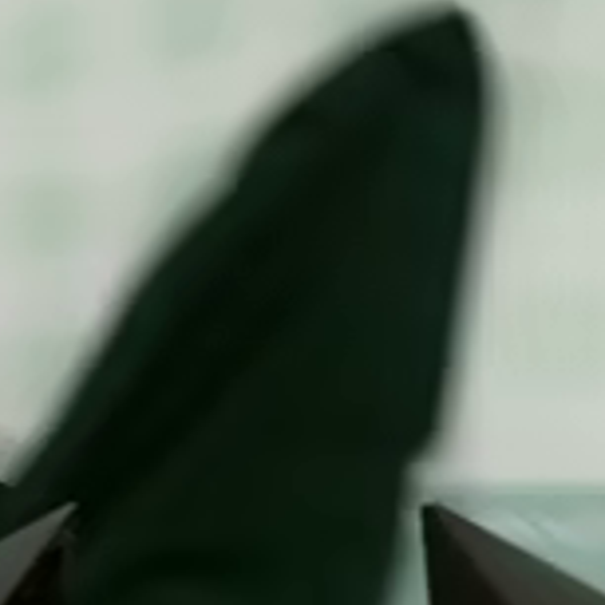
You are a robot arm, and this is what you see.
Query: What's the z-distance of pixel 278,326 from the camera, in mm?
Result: Around 385 millimeters.
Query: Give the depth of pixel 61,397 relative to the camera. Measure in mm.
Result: Around 444 millimeters.
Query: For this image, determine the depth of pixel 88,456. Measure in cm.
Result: Around 40.3 centimeters.
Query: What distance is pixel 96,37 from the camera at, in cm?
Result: Around 42.3 centimeters.
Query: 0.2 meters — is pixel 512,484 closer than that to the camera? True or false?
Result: False.
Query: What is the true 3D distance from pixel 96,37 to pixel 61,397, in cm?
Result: Around 17.3 centimeters.
